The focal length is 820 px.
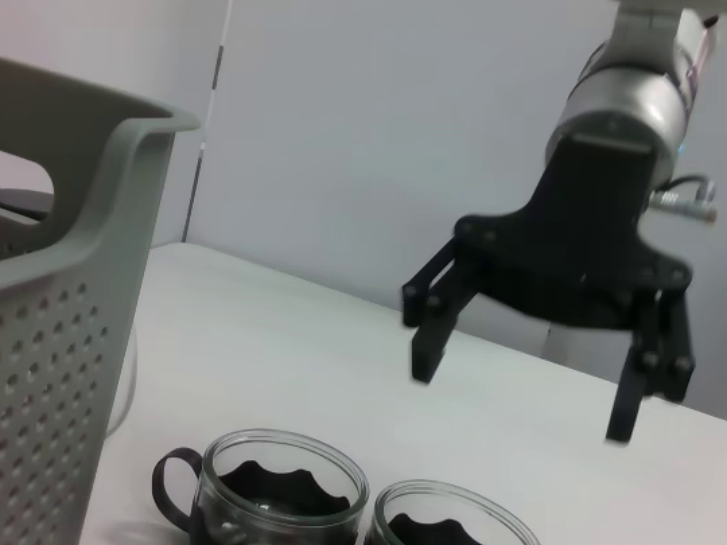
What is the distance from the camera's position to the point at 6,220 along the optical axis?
0.340 m

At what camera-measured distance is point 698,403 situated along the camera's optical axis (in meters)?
0.867

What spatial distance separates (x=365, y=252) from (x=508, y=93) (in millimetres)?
211

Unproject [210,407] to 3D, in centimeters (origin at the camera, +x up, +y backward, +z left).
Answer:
(-8.5, -51.8, 9.7)

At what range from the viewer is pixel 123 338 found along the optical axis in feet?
0.971

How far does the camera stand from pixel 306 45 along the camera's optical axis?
820mm

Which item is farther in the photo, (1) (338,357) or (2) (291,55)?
(2) (291,55)

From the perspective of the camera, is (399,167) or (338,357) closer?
(338,357)

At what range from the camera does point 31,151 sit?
1.086 ft

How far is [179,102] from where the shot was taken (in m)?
0.783

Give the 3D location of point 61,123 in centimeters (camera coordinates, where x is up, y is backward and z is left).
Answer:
(6.0, -32.5, 12.0)

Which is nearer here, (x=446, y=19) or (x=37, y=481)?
(x=37, y=481)

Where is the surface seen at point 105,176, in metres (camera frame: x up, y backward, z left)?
(0.028, -0.238, 0.075)

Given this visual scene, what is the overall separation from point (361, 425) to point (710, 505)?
24.5 centimetres

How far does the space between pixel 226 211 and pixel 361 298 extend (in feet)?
0.558

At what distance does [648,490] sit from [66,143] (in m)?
0.443

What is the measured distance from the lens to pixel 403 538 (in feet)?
1.259

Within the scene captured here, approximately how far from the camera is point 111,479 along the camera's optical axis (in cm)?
41.4

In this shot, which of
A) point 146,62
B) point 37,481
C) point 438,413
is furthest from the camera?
point 146,62

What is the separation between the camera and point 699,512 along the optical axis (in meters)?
0.558

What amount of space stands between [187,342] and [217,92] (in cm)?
33.5

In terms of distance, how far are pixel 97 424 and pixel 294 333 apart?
392 millimetres

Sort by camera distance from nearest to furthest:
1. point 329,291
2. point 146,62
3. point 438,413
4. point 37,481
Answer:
1. point 37,481
2. point 438,413
3. point 146,62
4. point 329,291
